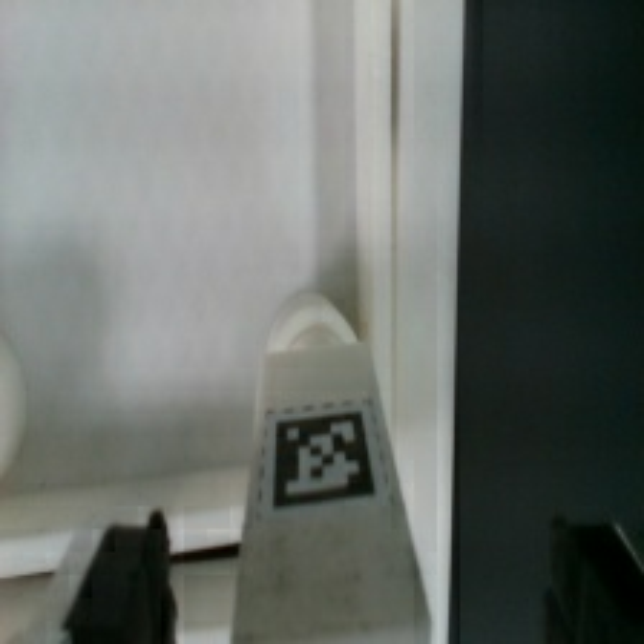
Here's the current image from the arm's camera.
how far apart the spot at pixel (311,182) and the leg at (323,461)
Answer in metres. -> 0.079 m.
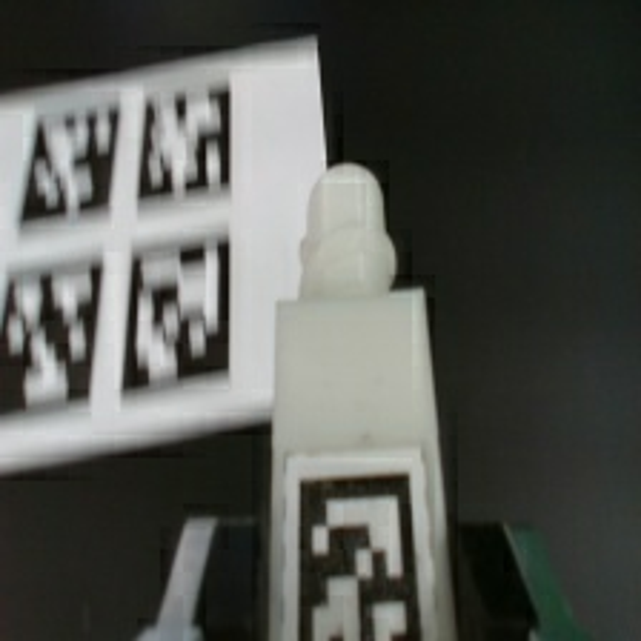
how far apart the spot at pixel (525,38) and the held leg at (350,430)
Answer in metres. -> 0.224 m.
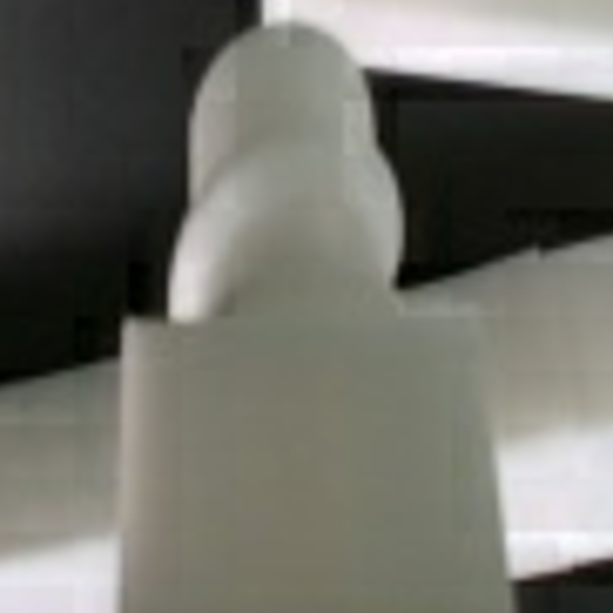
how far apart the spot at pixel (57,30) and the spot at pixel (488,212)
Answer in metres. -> 0.086 m.
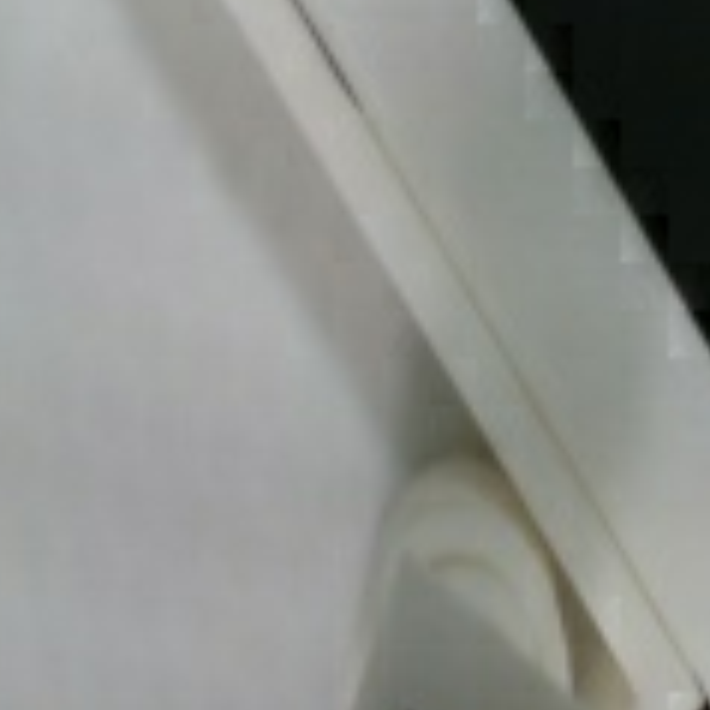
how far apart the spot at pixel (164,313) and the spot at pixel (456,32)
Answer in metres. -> 0.060 m.
